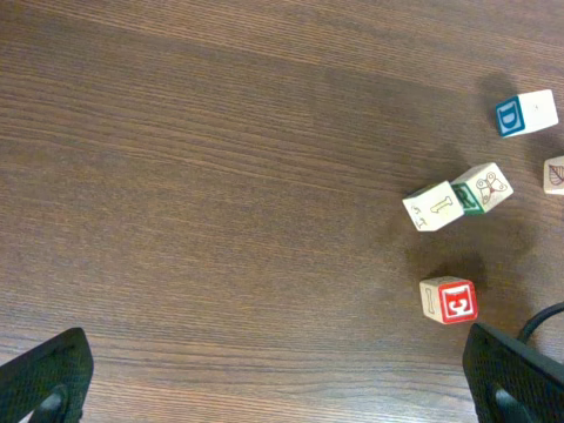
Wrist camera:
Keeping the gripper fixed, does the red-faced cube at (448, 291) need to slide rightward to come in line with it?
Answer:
no
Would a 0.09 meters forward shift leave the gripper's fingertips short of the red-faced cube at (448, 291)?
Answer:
yes
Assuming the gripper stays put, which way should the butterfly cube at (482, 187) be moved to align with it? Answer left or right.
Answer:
left
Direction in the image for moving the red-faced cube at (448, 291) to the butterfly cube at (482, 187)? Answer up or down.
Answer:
up
